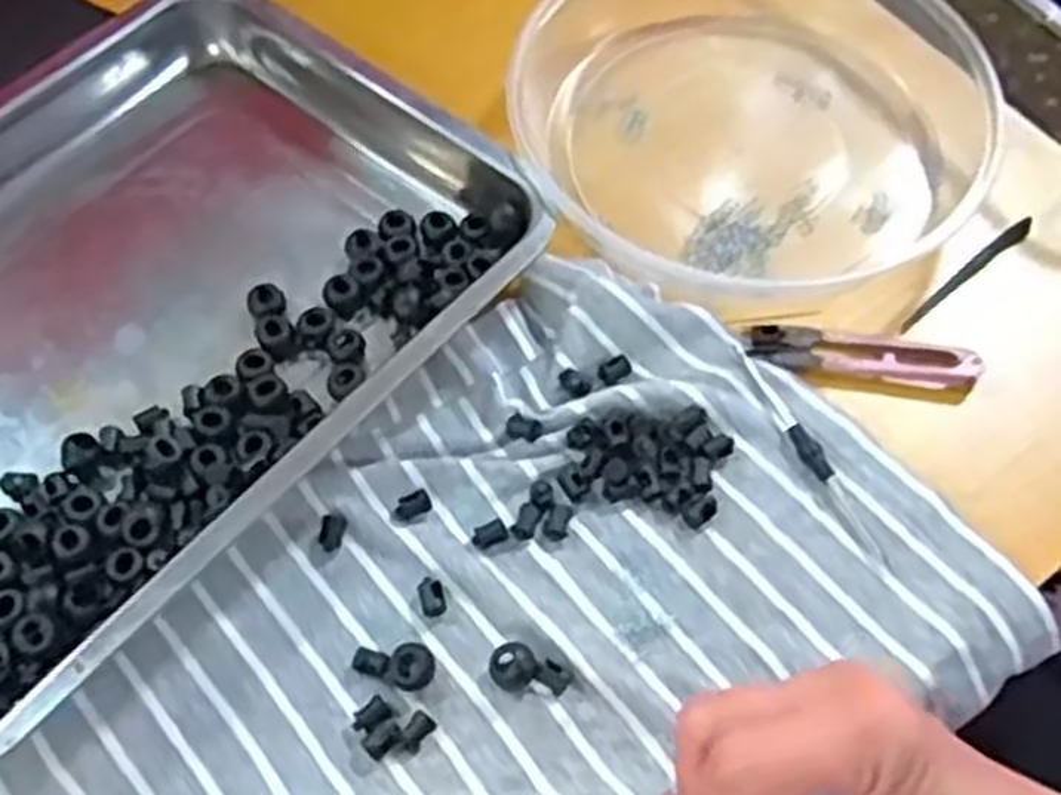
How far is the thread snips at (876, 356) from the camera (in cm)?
50.0
